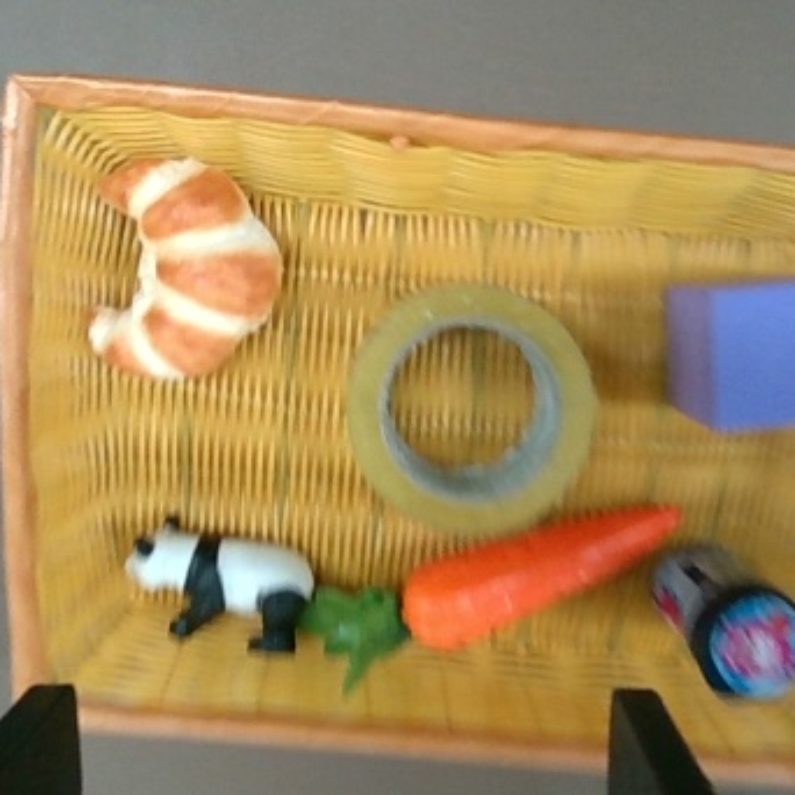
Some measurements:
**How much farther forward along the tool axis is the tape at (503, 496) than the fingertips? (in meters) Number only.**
0.244

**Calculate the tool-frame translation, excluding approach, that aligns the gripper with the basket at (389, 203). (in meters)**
0.005 to the right, 0.132 up

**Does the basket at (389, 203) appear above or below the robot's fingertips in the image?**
above

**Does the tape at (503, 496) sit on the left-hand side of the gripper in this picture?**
no

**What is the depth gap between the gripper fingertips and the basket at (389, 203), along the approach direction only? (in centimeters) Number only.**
27.2

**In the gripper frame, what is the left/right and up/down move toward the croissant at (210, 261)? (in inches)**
2.8 to the left, 4.0 up

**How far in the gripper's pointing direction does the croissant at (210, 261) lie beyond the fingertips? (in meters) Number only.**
0.228

